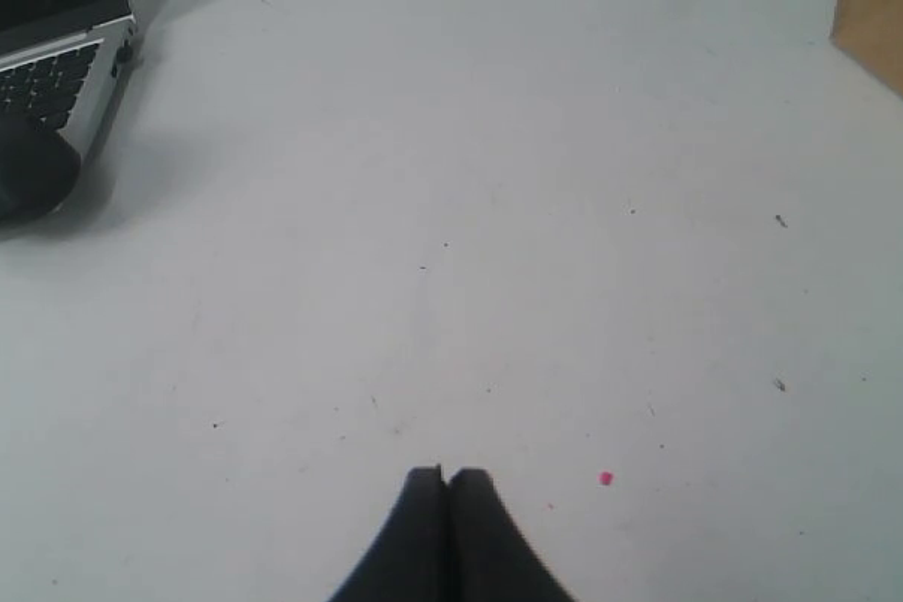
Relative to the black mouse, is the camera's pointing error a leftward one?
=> No.
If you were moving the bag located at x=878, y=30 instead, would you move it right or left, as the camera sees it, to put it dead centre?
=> Left.
